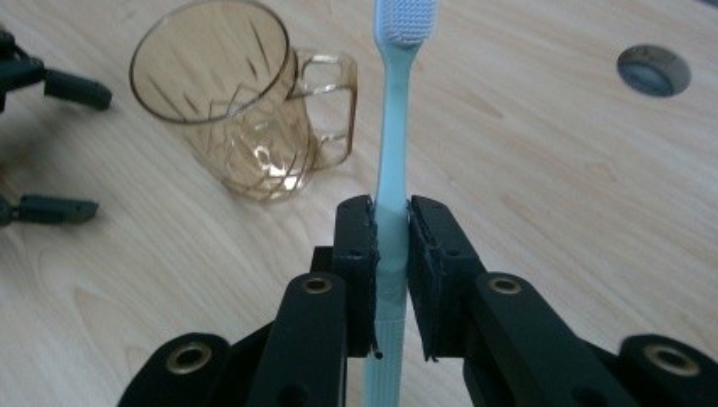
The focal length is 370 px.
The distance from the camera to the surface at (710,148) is 24.5 cm.
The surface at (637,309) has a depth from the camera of 20.9 cm.
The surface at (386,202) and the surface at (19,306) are 26.8 cm apart.
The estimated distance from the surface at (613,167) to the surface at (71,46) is 44.8 cm.
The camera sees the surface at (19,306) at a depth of 23.5 cm.
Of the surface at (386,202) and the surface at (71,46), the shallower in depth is the surface at (386,202).
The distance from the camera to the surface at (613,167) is 24.5 cm.
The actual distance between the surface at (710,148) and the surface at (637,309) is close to 12.9 cm.
